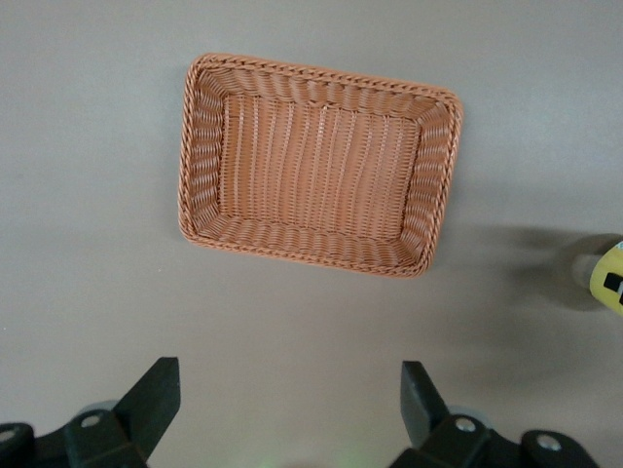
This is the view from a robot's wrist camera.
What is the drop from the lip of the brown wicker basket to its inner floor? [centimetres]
5.8 centimetres
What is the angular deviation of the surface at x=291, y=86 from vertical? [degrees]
25 degrees
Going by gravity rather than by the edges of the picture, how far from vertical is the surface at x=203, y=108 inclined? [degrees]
24 degrees
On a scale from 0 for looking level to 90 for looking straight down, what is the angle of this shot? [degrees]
77 degrees
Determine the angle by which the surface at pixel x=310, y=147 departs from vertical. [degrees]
89 degrees
